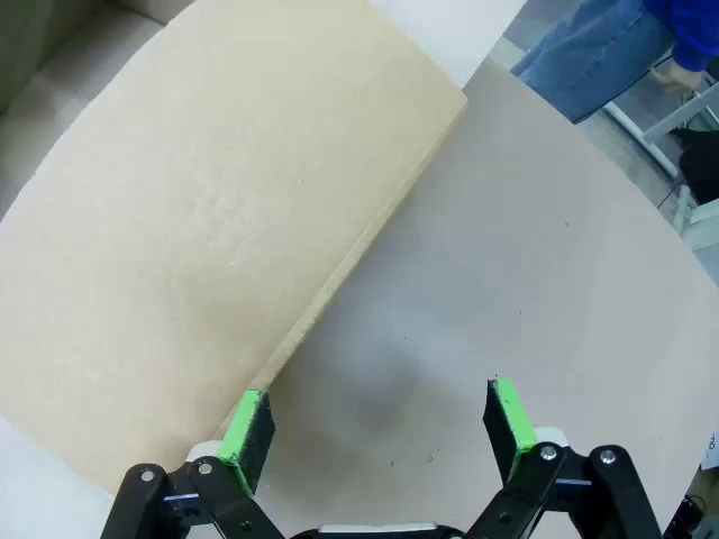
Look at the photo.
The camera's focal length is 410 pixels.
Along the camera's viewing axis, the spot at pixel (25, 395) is 0.110 m out.
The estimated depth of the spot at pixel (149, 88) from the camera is 0.125 m.
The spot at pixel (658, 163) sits 1.379 m from the camera.
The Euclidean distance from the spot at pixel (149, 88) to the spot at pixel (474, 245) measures 0.228 m.
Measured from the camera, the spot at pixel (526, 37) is 1.274 m away.
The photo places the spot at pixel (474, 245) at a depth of 0.281 m.
